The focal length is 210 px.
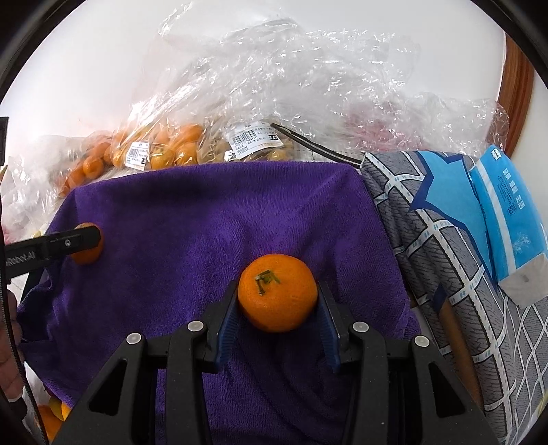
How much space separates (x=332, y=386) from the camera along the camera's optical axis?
0.294ft

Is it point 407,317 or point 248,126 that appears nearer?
point 407,317

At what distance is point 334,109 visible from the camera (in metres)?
0.218

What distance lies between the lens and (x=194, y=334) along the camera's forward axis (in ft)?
0.224

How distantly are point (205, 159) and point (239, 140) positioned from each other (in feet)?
0.141

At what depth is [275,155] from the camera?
198mm

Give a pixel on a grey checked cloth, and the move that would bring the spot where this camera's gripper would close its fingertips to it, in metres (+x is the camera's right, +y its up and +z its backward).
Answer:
[445, 257], offset (0.095, 0.023, 0.036)

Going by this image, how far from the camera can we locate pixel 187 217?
17.2 cm

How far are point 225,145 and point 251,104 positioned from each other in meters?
0.068

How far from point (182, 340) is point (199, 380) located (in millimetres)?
19

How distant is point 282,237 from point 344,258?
45 mm

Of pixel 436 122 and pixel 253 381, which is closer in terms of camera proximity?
pixel 253 381

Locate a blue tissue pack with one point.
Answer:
(506, 219)

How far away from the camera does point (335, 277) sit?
0.131 metres

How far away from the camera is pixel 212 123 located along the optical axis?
22.2cm

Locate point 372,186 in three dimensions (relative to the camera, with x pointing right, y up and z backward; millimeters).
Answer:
(72, 36, -147)

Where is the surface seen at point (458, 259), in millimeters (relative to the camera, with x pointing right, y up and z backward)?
(104, -15, -88)

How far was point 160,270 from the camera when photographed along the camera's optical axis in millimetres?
141
